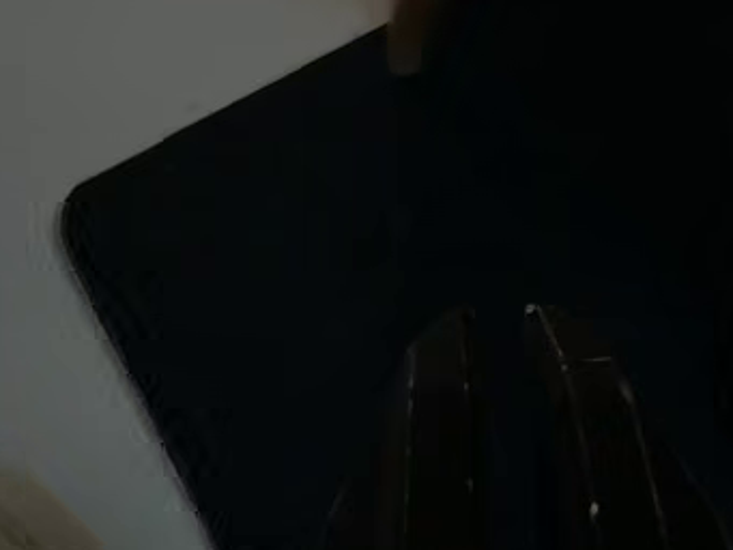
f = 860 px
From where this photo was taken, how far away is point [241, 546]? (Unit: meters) 0.662 meters.
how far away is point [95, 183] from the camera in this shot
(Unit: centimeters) 65.0 centimeters.
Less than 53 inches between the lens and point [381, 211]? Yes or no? Yes.
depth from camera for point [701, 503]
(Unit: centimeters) 7.1 centimeters.
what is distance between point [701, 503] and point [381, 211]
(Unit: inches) 21.2 inches.
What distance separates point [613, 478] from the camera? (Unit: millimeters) 73 millimeters.
